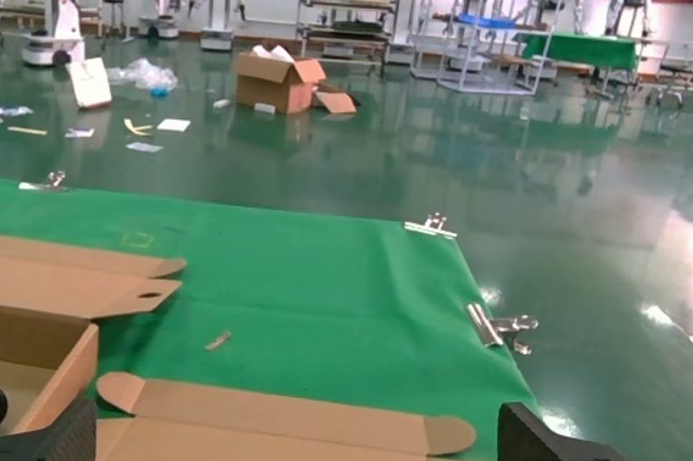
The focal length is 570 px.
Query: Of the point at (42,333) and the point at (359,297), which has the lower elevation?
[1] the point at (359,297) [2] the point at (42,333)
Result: [1] the point at (359,297)
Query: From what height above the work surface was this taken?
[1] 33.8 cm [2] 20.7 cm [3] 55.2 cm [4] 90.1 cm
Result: [1] 33.8 cm
